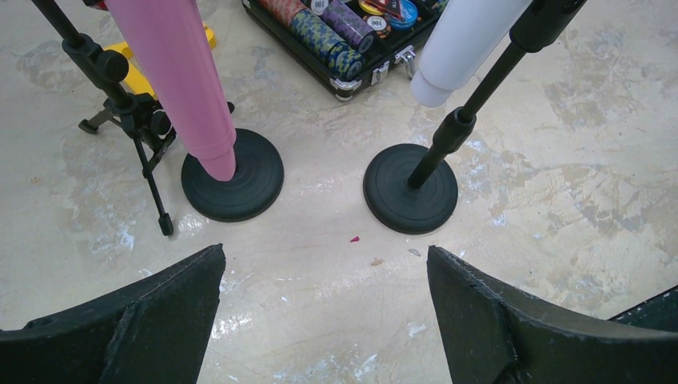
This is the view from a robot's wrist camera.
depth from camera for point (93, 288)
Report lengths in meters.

0.33 meters

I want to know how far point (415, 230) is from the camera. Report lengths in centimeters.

38 centimeters

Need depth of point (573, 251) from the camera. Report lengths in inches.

16 inches

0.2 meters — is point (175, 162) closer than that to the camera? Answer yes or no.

No

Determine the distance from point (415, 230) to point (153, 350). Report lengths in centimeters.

31 centimeters

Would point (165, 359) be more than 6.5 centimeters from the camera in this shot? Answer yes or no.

Yes

